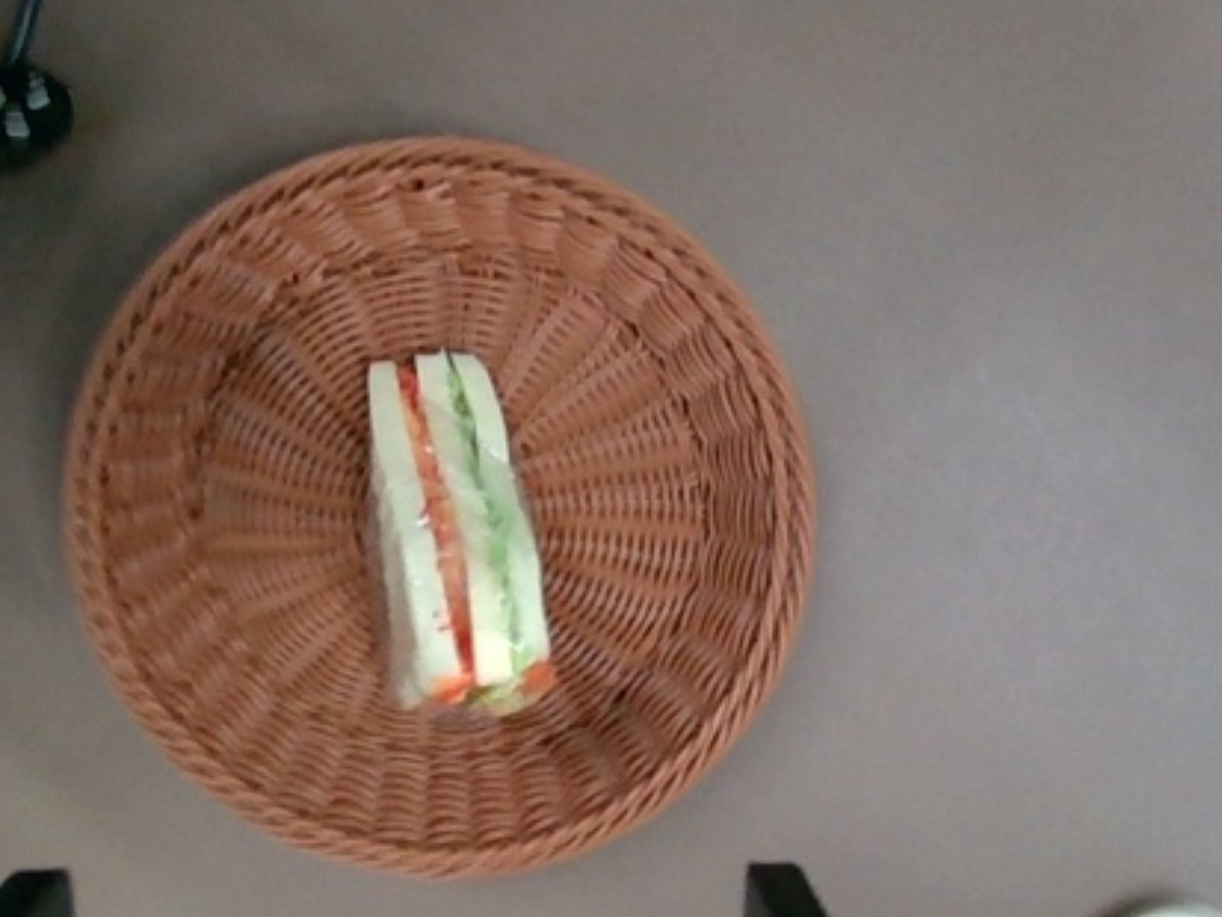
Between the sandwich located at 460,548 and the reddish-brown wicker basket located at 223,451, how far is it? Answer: approx 13.8 centimeters
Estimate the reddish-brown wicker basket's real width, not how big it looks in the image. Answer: Maybe 29.0 centimeters.
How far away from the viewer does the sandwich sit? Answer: Depth: 40.5 centimeters.
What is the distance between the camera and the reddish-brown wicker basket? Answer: Somewhere near 48.4 centimeters.
